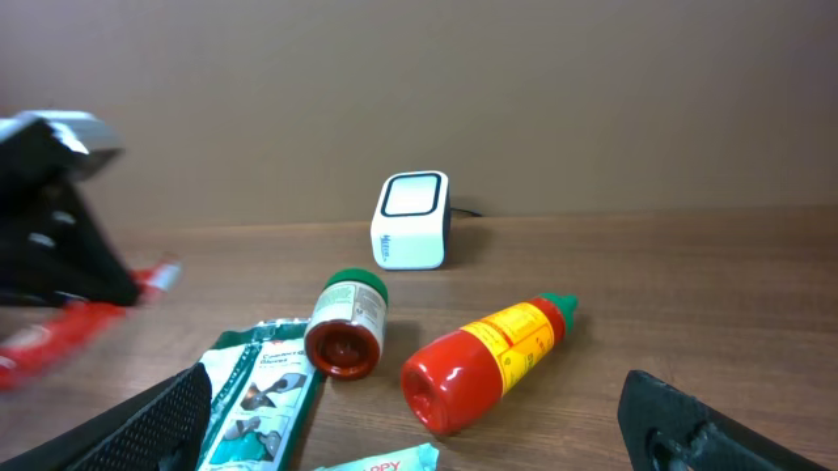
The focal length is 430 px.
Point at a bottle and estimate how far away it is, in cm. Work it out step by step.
Location: (461, 373)
Opposite edges: (474, 322), (512, 385)
Apparent size = sqrt((512 - 474)**2 + (385 - 322)**2) = 74 px
Actual size ~ 5.0 cm
Depth = focal length * actual size / apparent size = 430 * 5.0 / 74 = 29.1 cm
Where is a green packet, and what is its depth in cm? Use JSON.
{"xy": [266, 380], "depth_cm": 35.7}
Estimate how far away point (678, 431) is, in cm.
7.4
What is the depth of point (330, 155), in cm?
65.2
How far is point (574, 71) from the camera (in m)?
0.514
